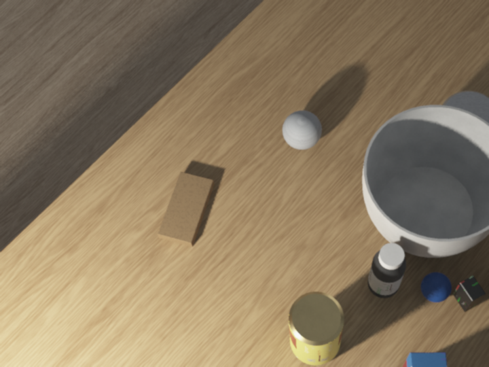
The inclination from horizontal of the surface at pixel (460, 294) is 90°.
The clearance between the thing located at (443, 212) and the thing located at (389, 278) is 0.011 m.
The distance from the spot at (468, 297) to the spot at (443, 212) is 0.146 m.
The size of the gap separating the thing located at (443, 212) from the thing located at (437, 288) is 0.019 m.
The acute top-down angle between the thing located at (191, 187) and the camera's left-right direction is 73°.
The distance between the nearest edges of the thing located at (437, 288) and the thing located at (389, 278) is 0.027 m.
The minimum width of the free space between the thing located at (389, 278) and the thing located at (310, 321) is 0.068 m.
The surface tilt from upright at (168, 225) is 90°.
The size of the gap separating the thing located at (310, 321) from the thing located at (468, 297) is 0.162 m.
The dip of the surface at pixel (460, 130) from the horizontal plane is 85°.
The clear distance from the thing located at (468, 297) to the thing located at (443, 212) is 0.033 m.
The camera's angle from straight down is 24°.
